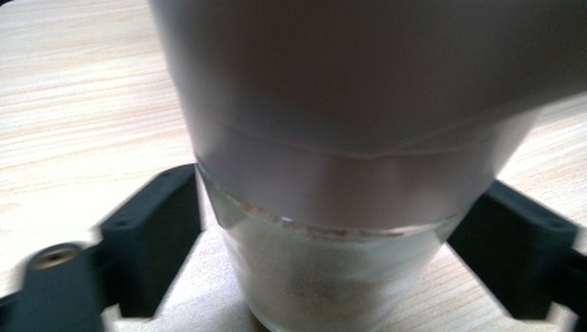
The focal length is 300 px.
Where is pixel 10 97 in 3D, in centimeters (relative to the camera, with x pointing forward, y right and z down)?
(22.0, -20.9, -5.1)

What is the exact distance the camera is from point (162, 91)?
0.735 ft

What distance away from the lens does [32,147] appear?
18.3 centimetres

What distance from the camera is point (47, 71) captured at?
9.73 inches

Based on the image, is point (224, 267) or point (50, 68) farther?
point (50, 68)

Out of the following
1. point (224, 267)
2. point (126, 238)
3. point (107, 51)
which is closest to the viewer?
point (126, 238)

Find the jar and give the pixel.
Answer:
(332, 270)

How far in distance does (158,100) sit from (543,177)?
0.819 feet

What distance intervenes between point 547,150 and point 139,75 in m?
0.294

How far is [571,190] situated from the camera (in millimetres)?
162

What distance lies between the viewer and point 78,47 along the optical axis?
0.277 metres

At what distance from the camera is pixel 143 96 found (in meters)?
0.220

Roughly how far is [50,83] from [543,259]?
0.309m

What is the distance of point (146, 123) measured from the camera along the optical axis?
19.7cm

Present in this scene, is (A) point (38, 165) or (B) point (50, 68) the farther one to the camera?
(B) point (50, 68)

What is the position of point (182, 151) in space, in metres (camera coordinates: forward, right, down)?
(0.182, -0.068, -0.009)

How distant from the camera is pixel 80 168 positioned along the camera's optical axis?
17.0 centimetres

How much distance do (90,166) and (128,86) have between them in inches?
3.39
